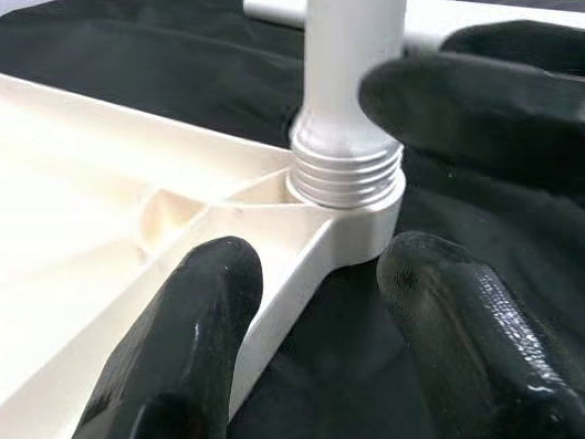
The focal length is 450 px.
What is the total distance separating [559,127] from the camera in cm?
8.3

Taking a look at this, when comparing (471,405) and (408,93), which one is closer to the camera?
(471,405)

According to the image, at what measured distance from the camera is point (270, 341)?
16.0 centimetres

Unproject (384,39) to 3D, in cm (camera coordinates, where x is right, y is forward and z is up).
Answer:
(3.0, 14.9, 5.9)

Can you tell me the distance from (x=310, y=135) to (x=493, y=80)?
8.2 centimetres

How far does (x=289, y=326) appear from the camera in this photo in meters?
0.173

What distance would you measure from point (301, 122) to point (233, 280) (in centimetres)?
10.4

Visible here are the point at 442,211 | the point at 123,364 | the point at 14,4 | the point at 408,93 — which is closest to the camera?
the point at 123,364

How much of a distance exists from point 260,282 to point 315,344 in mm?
79

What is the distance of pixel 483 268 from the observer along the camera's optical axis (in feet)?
0.245

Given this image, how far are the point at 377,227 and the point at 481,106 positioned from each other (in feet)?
0.308

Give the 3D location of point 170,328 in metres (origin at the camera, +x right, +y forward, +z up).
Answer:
(-0.017, 0.063, -0.015)

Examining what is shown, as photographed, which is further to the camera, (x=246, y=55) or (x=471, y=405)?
(x=246, y=55)

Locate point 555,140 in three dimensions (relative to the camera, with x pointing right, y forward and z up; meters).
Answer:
(0.048, 0.084, 0.014)

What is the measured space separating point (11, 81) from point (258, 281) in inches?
10.10

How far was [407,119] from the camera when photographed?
0.117m

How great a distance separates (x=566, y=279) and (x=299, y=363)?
0.123 metres

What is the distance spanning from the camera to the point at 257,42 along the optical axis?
0.387m

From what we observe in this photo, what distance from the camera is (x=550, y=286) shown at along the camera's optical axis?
19.4cm

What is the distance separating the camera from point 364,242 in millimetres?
187

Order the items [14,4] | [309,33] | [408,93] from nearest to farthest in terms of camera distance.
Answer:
[408,93]
[309,33]
[14,4]

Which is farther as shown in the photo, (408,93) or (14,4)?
(14,4)

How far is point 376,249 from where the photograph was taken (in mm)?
193
